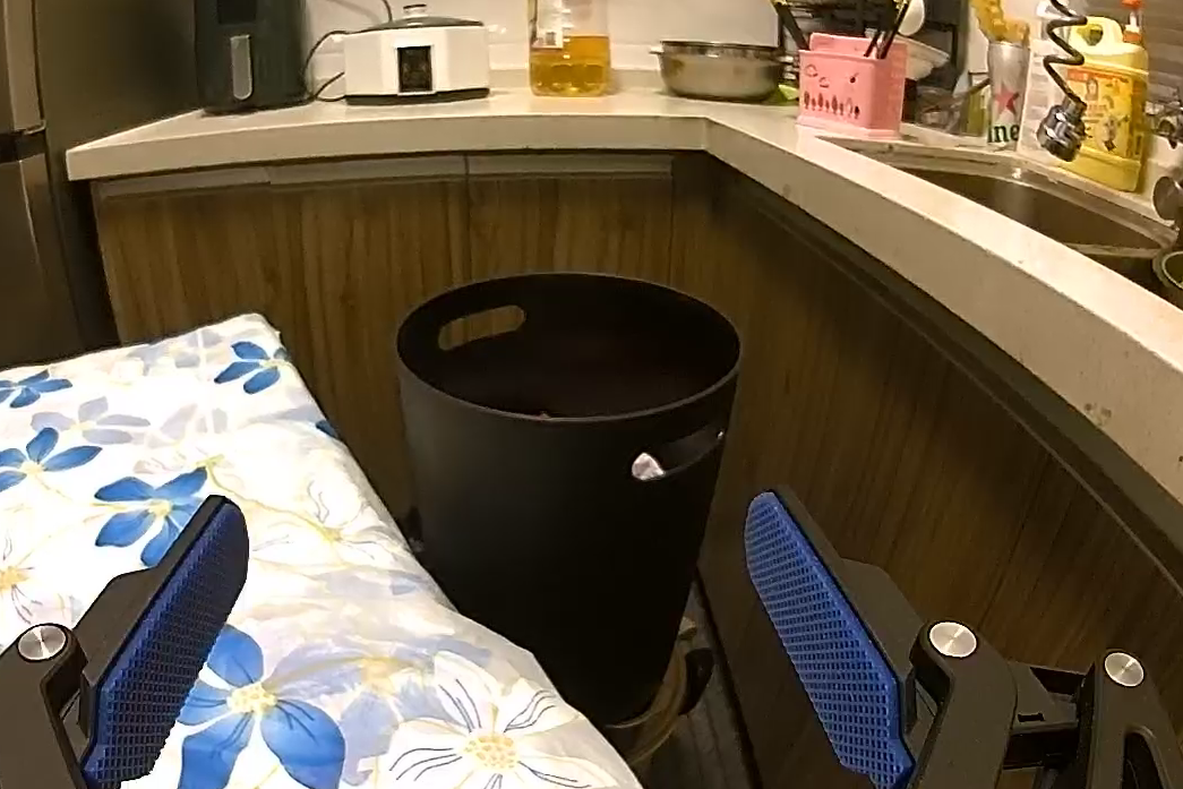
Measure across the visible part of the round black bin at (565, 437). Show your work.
Real size ≈ 19.0 cm
Edge pixels: (410, 457), (706, 520)
Size in the image = √((706 − 410)² + (520 − 457)²) = 303 px
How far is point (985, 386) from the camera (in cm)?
35.7
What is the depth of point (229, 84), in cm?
114.7
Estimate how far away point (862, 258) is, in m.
0.526
